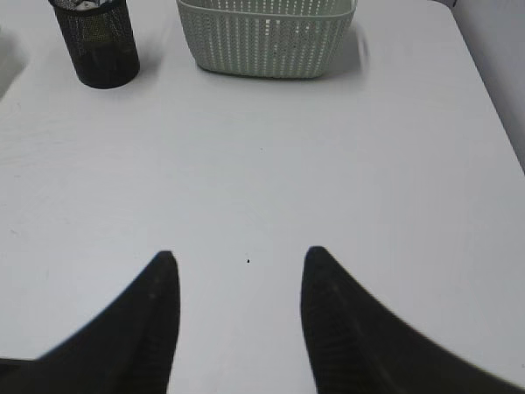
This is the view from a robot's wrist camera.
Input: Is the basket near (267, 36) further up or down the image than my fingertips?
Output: up
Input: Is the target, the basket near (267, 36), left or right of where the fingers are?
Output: right
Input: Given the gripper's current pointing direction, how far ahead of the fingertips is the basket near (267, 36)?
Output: 40.6 centimeters
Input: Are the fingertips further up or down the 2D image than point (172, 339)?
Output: up
